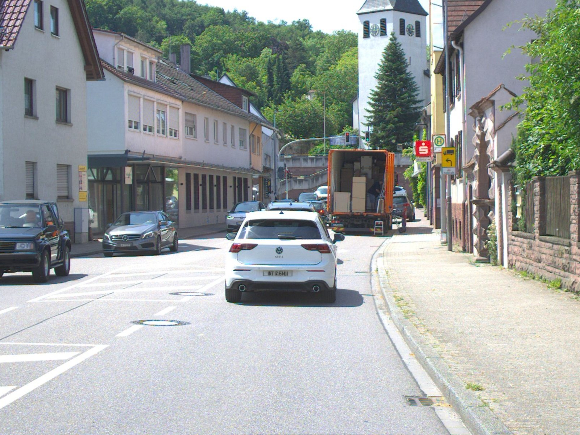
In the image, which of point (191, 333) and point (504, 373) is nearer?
point (504, 373)

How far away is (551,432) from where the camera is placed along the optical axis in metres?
8.02

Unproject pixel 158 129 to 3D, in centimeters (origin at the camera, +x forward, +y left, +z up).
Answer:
(5869, 619, 412)

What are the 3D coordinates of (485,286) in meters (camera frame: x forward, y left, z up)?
(21.41, -3.37, -1.18)

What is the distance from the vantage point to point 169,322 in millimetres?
16278

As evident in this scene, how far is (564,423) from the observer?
8.38 meters

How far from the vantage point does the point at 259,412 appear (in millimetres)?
9277

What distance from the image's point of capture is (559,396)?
9.54 meters

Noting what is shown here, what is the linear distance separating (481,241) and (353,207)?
2081 cm

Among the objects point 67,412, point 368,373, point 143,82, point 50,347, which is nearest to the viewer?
point 67,412

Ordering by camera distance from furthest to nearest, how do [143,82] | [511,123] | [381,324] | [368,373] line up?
1. [143,82]
2. [511,123]
3. [381,324]
4. [368,373]

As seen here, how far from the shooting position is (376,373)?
38.4 ft

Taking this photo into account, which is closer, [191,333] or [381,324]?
[191,333]

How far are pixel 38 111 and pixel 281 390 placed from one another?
1386 inches

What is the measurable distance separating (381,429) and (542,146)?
16370 millimetres

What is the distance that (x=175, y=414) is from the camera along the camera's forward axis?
9146mm

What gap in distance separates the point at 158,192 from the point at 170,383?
49.5 m

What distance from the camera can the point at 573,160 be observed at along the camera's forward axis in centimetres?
2020

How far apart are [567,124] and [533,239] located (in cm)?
325

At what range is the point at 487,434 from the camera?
26.7ft

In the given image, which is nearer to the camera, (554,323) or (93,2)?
(554,323)

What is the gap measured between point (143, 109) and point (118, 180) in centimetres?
500

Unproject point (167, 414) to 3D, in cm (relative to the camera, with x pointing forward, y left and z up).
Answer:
(915, 90, -144)
